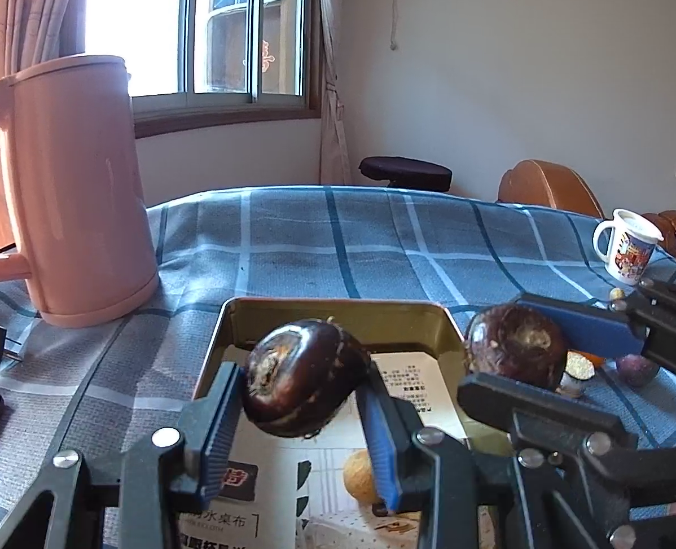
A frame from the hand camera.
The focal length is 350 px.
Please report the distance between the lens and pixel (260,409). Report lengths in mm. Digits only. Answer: 96
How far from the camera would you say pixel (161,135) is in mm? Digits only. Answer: 1073
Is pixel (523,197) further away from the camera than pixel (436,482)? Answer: yes
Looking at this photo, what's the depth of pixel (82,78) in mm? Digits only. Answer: 176
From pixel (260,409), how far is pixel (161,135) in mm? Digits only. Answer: 1281
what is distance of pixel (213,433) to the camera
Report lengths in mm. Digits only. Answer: 77
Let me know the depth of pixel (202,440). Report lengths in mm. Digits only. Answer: 71
